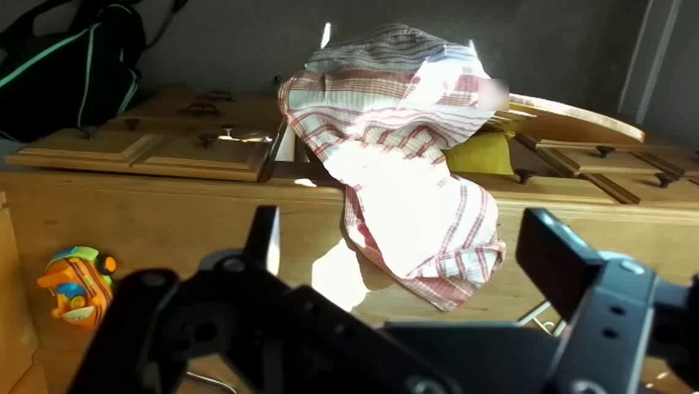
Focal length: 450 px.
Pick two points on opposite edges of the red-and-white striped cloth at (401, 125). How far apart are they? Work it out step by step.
True size ~ 37.2 cm
Edge pixels: (356, 40), (485, 281)
Size in the image = sqrt((485 - 356)**2 + (281 - 40)**2) = 273 px
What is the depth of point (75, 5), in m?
1.233
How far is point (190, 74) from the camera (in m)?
1.328
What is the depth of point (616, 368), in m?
0.073
